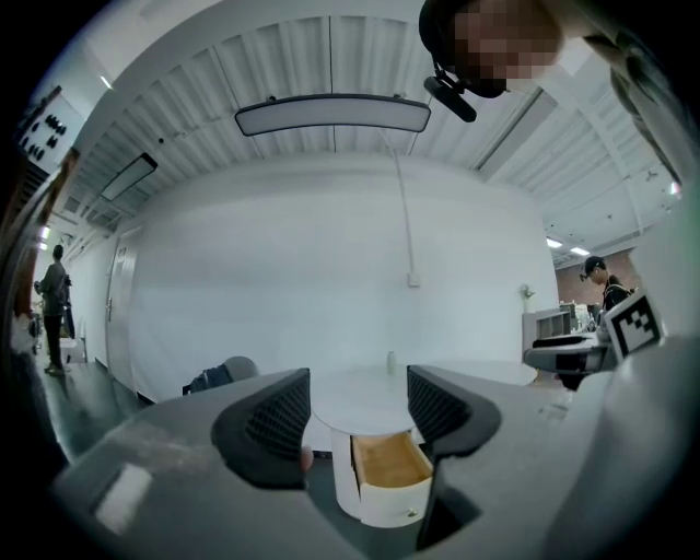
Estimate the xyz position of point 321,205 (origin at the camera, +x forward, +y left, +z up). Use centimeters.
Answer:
(116.9, 25.5, 59.7)

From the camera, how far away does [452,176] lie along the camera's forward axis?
1.294 m

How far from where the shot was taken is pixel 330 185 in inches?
47.40

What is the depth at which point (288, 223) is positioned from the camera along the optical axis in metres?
1.134

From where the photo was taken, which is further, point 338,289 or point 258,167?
point 258,167

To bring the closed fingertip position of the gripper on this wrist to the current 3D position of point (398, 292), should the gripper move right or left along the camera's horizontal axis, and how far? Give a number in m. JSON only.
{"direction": "right", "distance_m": 0.294}

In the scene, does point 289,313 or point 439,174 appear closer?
point 289,313

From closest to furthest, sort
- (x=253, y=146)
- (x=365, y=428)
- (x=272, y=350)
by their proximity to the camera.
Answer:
(x=365, y=428) → (x=272, y=350) → (x=253, y=146)

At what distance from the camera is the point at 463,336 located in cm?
105.4

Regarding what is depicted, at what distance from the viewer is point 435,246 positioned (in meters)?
1.156

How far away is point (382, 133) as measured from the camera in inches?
41.77

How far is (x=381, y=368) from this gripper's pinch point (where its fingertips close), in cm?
103.7

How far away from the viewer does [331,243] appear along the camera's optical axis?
3.681 feet

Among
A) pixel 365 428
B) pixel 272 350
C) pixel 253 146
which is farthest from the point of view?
pixel 253 146

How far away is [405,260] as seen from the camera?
1.124 meters

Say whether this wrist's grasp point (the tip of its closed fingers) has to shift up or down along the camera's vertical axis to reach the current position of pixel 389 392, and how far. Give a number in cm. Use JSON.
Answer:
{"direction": "down", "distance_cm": 45.0}

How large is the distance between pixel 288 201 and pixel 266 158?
66.4cm

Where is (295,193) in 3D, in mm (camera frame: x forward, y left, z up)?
(1182, 472, 726)

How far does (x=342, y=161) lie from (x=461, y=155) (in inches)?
46.00

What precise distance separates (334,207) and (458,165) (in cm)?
142.3

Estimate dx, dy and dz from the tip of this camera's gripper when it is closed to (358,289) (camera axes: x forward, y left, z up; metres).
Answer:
(0.967, -0.018, 0.009)

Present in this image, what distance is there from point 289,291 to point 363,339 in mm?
588

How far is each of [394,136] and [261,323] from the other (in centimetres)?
181.9

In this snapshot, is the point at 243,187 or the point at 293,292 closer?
the point at 293,292

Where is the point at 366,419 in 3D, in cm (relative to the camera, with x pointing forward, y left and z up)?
(46.4, -4.3, -47.0)

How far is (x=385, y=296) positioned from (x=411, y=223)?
60.6 cm

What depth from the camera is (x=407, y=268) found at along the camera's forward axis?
1.116m
